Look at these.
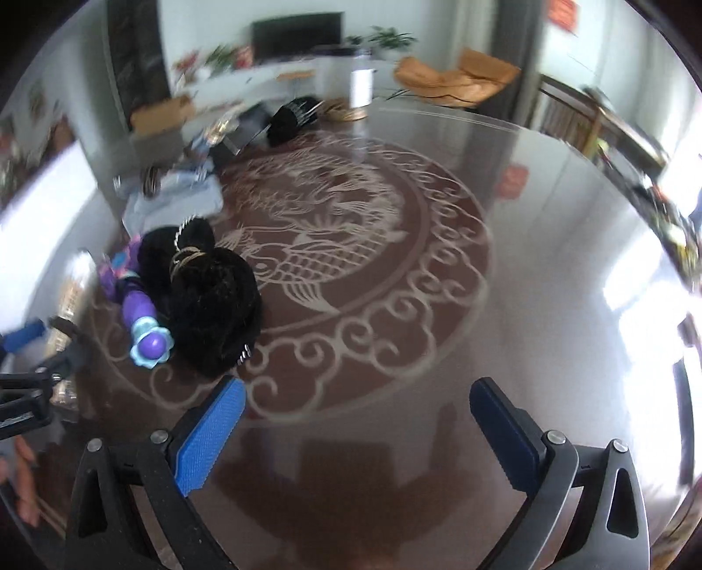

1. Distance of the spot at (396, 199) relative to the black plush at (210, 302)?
16.3 centimeters
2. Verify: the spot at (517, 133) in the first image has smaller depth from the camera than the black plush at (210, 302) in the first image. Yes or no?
No
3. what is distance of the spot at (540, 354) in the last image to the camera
13.5 centimeters
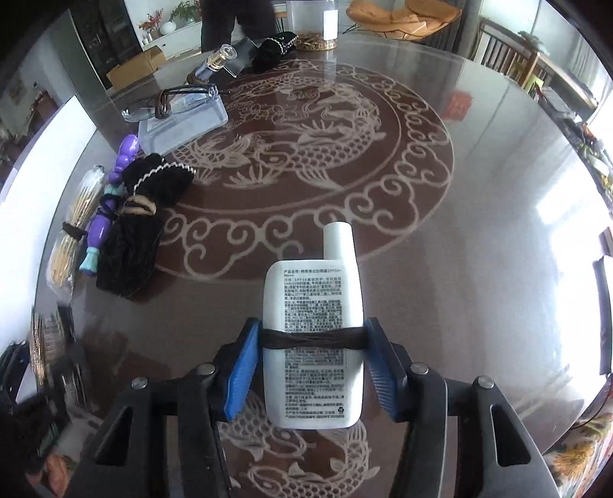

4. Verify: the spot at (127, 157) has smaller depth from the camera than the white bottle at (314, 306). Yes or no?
No
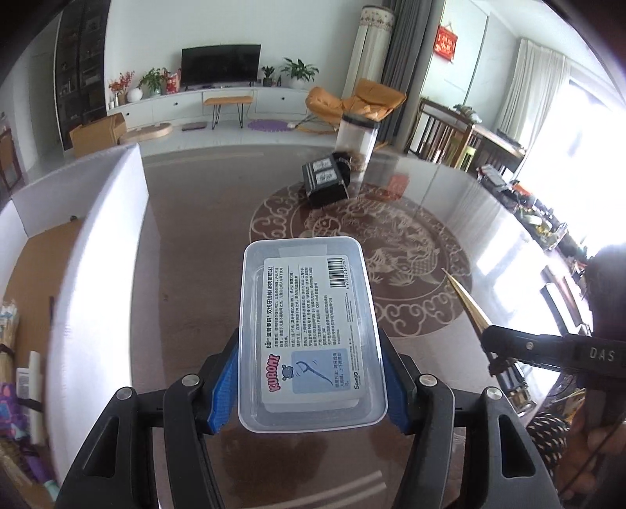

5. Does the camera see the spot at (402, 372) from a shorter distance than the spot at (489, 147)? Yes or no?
Yes
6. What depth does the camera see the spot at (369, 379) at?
9.4 centimeters
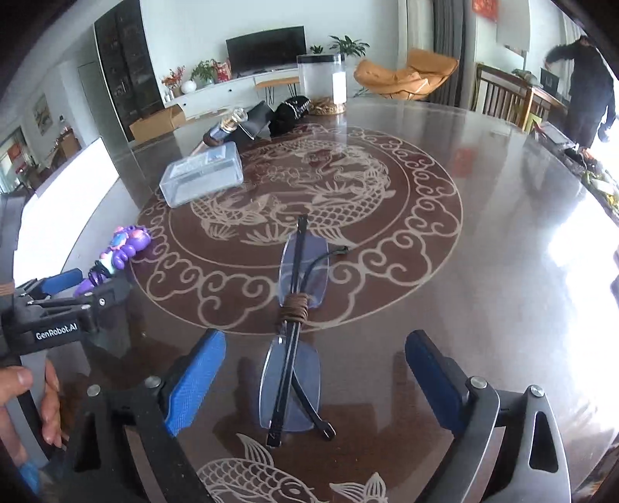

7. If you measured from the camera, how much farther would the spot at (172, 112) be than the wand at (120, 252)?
176.9 centimeters
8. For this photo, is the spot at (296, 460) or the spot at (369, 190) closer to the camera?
The spot at (296, 460)
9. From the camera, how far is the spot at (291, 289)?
14.8 centimeters
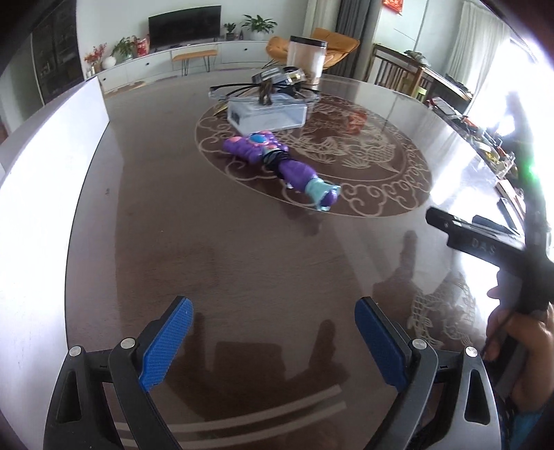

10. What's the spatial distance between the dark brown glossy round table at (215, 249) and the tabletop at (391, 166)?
23.9 centimeters
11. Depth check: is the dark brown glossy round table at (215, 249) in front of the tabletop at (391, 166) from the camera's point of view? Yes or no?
Yes
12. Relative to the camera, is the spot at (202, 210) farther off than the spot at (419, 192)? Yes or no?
No
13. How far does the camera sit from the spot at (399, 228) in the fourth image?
17.6 centimeters
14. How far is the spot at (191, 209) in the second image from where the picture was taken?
15.7 centimeters
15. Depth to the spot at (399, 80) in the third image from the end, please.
185.1 centimeters
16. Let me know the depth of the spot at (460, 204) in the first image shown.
21.2 centimeters
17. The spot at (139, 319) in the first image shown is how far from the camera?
10.8 centimeters
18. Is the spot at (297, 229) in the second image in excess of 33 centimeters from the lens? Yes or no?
No
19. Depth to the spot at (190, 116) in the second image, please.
16.9 centimeters
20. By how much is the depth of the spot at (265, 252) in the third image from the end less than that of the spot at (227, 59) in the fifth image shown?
171.5 centimeters
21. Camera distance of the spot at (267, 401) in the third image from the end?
9.0 centimeters
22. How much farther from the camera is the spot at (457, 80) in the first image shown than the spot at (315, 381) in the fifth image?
107.7 centimeters
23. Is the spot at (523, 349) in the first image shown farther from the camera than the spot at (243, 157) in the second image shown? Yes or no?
No
